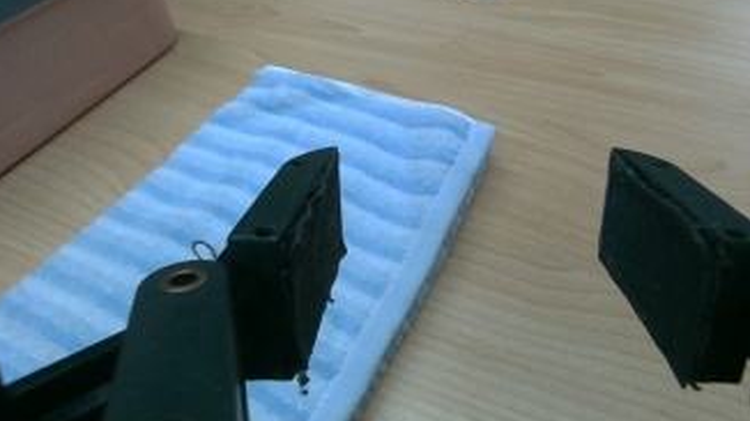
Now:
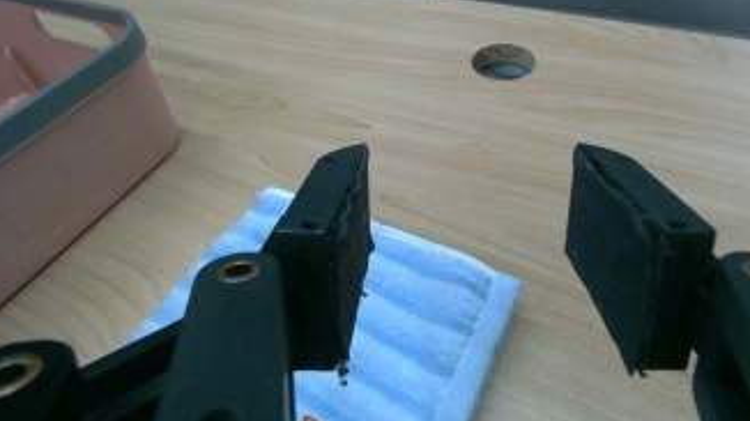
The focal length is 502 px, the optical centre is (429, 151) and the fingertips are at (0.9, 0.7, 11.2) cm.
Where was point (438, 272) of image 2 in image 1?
[423, 121]
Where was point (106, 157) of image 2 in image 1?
[111, 38]
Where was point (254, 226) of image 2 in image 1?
[251, 97]
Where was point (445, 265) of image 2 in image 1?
[429, 115]
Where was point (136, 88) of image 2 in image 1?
out of view
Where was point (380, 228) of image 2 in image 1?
[371, 94]
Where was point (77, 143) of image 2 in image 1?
[85, 18]
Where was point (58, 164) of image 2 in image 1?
[69, 34]
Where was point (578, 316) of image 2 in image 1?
[546, 165]
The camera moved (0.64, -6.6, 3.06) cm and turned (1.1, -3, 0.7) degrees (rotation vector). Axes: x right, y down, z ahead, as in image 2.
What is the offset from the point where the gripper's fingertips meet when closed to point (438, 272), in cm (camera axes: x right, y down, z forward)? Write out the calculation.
In image 1: (423, 121)
Lens distortion: small
With the camera's turn undone = (423, 121) rotated by (-1.1, 3, -0.7) degrees = (449, 131)
Shift in y = 131 − 272 = -141 px
Pixels from centre = 131 − 151 = -20 px
Depth = (focal length × move down − pixels from centre × move ahead) ÷ shift = (502 × (-6.6) − (-20) × 3.06) ÷ (-141) = (-3313.2 − (-61.2)) ÷ (-141) = -3252 ÷ (-141) = 23.1 cm
Right of the camera = (x − centre x) × depth ÷ focal length = (438 − 429) × 23.1 ÷ 502 = 0.4 cm
Down from the camera = (y − centre y) × depth ÷ focal length = (272 − 151) × 23.1 ÷ 502 = 5.6 cm
From the fingertips = (right, down, depth) − fingertips = (0.4, 5.6, 23.1) − (0.9, 0.7, 11.2) = (-0.5, 4.9, 11.9) cm
Is that point where the fingertips would close? no
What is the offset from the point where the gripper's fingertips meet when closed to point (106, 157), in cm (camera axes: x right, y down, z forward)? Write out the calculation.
In image 1: (111, 38)
Lens distortion: small
With the camera's turn undone = (111, 38) rotated by (-1.1, 3, -0.7) degrees = (147, 55)
Shift in y = 55 − 157 = -102 px
Pixels from centre = 55 − 151 = -96 px
Depth = (focal length × move down − pixels from centre × move ahead) ÷ shift = (502 × (-6.6) − (-96) × 3.06) ÷ (-102) = (-3313.2 − (-293.76)) ÷ (-102) = -3019.44 ÷ (-102) = 29.6 cm
Right of the camera ≈ -19.2 cm
Down from the camera ≈ 0.4 cm
From the fingertips = (right, down, depth) − fingertips = (-19.2, 0.4, 29.6) − (0.9, 0.7, 11.2) = (-20.1, -0.3, 18.4) cm
Is that point where the fingertips would close? no
